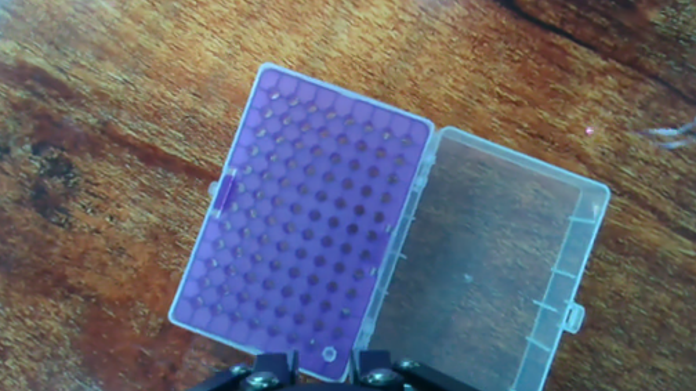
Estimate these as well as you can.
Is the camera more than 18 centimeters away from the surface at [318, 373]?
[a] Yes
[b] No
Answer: [a]
